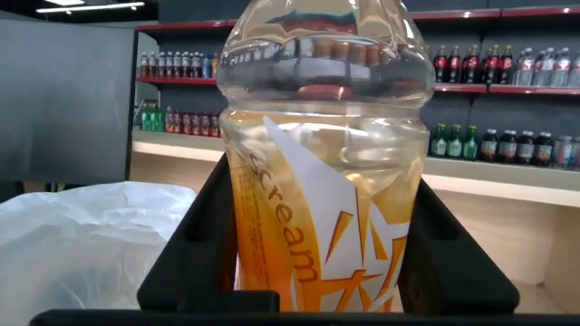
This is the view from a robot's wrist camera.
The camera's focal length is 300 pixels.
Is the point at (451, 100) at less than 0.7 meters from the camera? No.
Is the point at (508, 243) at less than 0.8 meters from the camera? Yes.
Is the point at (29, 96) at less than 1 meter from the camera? Yes.
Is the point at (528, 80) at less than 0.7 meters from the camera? No.
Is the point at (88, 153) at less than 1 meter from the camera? Yes.
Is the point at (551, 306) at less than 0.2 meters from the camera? No.
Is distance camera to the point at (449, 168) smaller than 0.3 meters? No.
